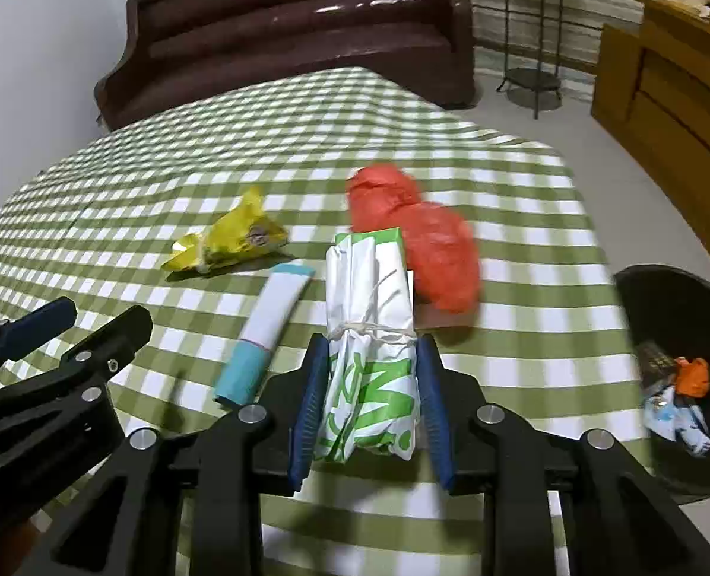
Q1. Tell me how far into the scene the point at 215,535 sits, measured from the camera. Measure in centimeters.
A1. About 4.7 cm from the camera.

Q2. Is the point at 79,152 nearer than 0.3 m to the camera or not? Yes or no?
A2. no

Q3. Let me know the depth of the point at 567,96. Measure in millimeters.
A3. About 1491 mm.

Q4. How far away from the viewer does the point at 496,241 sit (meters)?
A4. The point at 496,241 sits about 0.192 m away.

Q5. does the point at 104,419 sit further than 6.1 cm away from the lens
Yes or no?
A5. yes

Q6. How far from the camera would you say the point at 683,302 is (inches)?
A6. 10.0 in.

